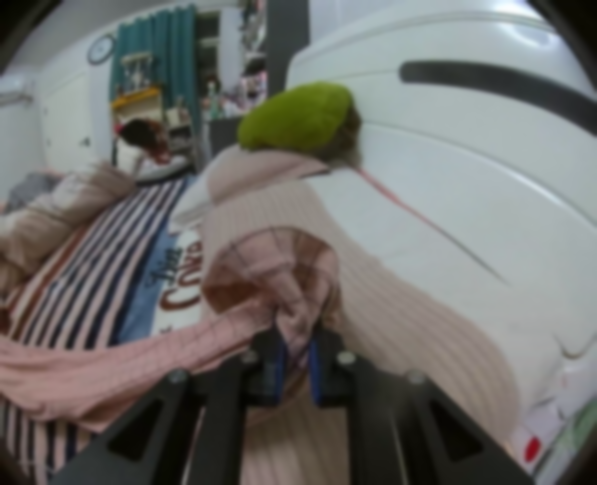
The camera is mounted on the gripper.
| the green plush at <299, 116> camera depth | 47.9 cm. |
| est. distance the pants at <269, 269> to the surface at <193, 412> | 7.0 cm. |
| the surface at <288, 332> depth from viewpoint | 9.9 cm. |
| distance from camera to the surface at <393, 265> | 28.6 cm. |
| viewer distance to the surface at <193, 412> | 6.0 cm. |
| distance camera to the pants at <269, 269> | 10.5 cm. |
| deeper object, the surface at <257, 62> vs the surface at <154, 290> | The surface at <257, 62>. |
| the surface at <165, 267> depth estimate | 46.2 cm. |
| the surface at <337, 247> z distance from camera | 34.2 cm. |
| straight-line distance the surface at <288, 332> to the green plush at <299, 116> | 52.6 cm. |
